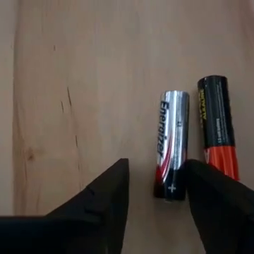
[request] Hey, which is nearer the camera, the surface at (53, 59) or the black-and-orange battery at (218, 125)?
[reply] black-and-orange battery at (218, 125)
[request] Roughly how much farther back than the shiny silver battery at (170, 144) is the surface at (55, 26) in millimeters? Roughly is fine.
[reply] 36
[request] Find the distance between the surface at (3, 202) and the camera. Report lengths in millimeters. Roughly is fine.
[reply] 112
[request] Can you tell how far the surface at (57, 32) is from the camera in millimeters? Roughly is fine.
[reply] 133
[request] What distance separates the surface at (143, 135) from the camera in millimeters? Roughly is fine.
[reply] 113
